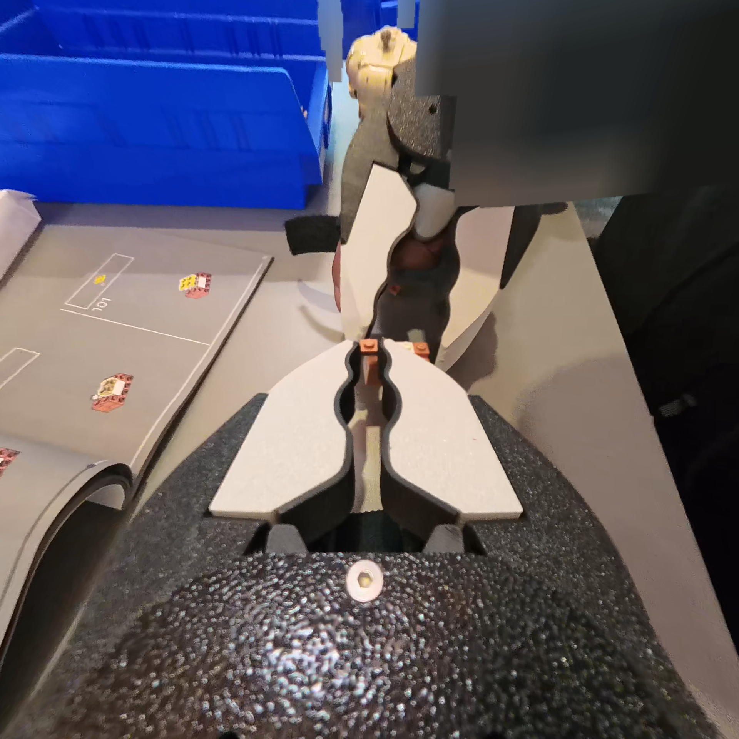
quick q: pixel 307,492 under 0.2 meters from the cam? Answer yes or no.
yes
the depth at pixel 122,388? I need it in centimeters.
18.7 centimeters
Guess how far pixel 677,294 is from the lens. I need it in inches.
7.6 inches
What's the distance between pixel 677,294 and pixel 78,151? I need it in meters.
0.436 meters
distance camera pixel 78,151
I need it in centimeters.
23.8 centimeters
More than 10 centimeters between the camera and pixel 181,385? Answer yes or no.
yes
